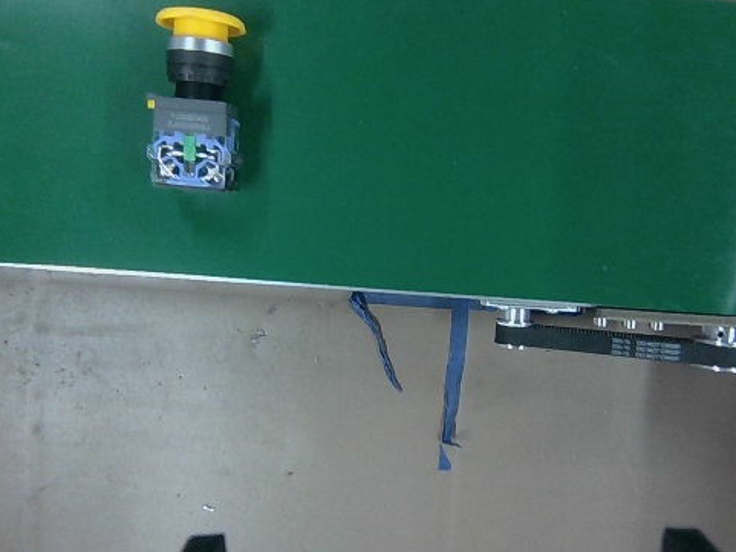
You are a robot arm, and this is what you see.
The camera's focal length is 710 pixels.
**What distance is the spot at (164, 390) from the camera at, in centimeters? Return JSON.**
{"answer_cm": 42.2}

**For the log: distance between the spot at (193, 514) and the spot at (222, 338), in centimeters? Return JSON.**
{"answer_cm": 10.8}

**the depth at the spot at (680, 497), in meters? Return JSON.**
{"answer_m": 0.420}

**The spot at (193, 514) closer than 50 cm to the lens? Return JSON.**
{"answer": true}

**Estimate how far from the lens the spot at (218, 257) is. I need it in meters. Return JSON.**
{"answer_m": 0.348}

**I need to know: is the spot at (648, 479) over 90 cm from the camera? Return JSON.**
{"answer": false}

